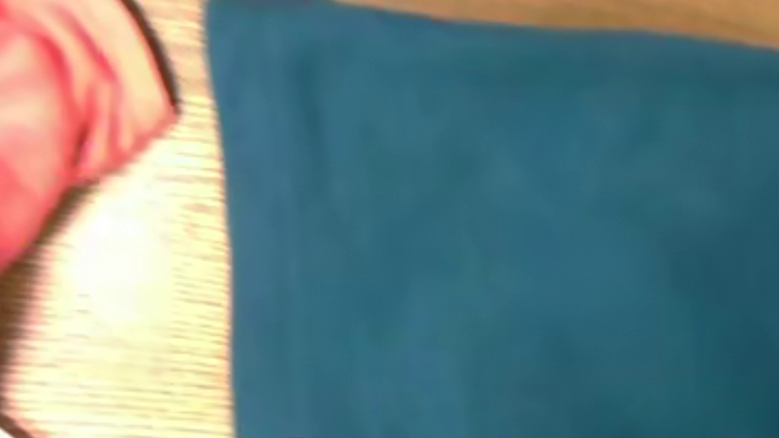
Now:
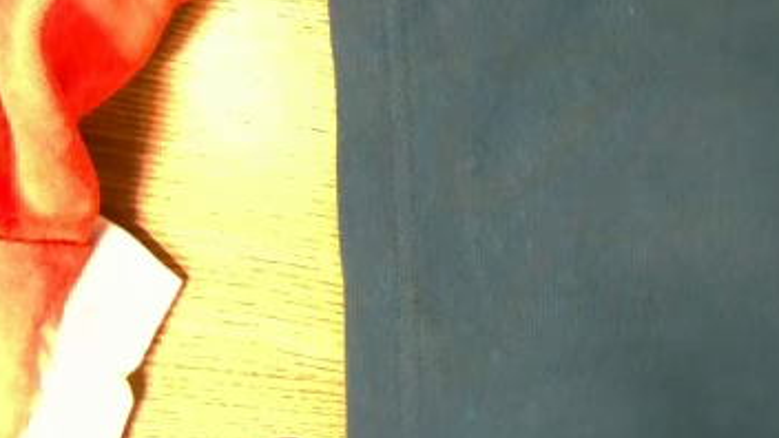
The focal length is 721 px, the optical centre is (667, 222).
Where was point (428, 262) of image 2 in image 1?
[320, 423]
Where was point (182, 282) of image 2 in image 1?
out of view
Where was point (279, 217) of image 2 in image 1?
[164, 391]
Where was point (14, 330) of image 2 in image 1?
out of view
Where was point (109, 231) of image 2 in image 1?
out of view
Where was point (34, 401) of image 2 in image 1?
out of view
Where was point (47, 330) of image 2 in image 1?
out of view
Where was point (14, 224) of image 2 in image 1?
out of view
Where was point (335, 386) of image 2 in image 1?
out of view
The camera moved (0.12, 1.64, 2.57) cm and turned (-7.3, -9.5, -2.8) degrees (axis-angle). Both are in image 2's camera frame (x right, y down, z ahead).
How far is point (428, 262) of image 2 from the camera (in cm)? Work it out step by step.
In image 1: (320, 423)
Lens distortion: small
Corrected for the turn = (320, 423) rotated by (7.3, 9.5, 2.8) degrees = (458, 305)
Parallax in y = 305 - 262 = 43 px
Pixels from centre = 305 - 222 = 83 px
Depth = (focal length · move down - pixels from centre · move ahead) / parallax = (721 · 1.64 - 83 · 2.57) / 43 = (1182.44 - 213.31) / 43 = 969.13 / 43 = 22.5 cm
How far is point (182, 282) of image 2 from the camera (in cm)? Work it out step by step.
In image 1: out of view, so can't triangulate
Estimated depth ≈ 20.7 cm
